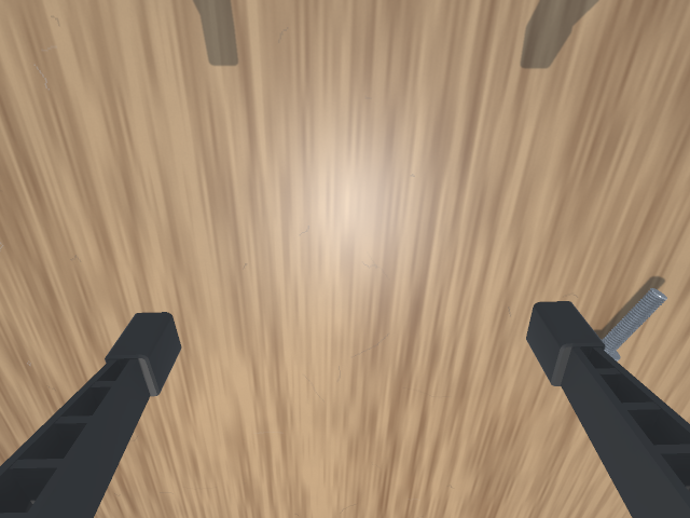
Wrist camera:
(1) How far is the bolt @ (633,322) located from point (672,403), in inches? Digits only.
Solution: 3.2
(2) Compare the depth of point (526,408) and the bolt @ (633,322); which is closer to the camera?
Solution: bolt @ (633,322)
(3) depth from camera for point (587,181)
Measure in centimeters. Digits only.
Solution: 18.4
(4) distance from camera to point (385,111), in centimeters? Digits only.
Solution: 17.4
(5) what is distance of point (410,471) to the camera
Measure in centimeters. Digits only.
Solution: 29.1
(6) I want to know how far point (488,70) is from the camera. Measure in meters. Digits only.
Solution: 0.164
